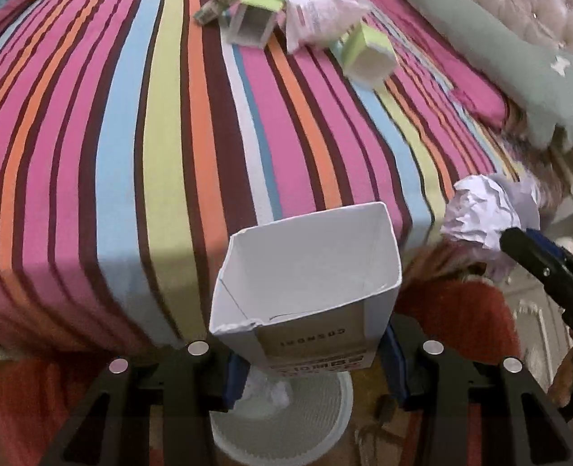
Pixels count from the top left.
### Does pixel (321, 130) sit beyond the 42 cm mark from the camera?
no

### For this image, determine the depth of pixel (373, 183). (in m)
0.245 m

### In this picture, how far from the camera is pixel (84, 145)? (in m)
0.163 m

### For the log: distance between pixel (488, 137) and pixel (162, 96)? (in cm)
55.1 cm

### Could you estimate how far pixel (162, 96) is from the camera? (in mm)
202 mm

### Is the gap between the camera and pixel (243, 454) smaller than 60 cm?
yes

